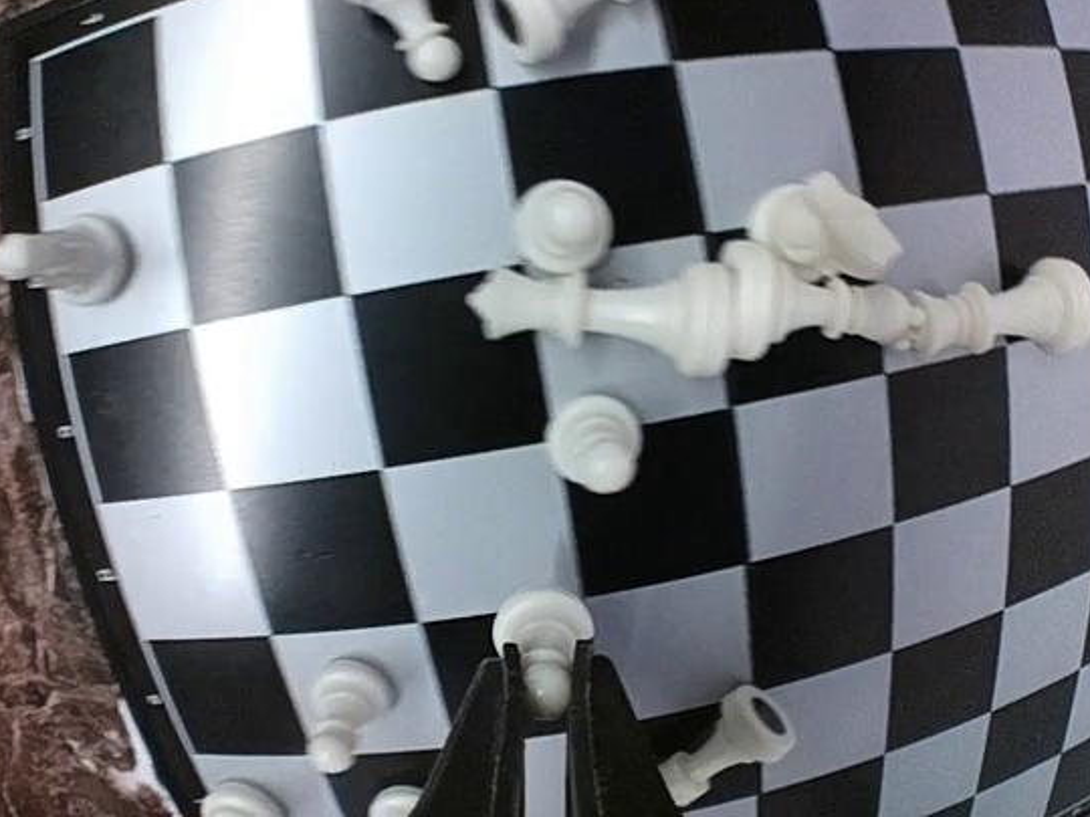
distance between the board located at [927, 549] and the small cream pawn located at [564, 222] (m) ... 0.10
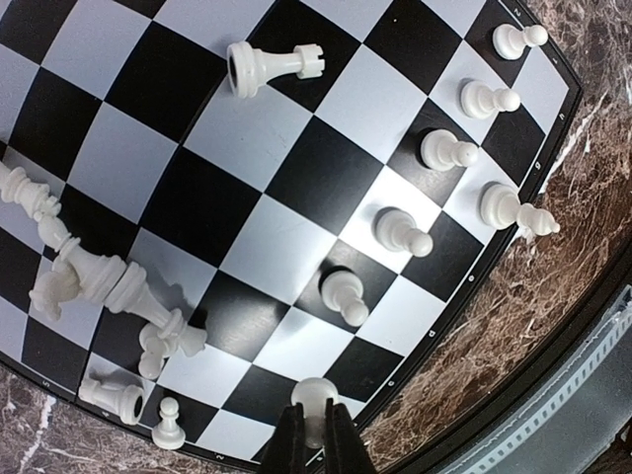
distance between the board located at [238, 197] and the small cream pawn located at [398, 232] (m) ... 0.06
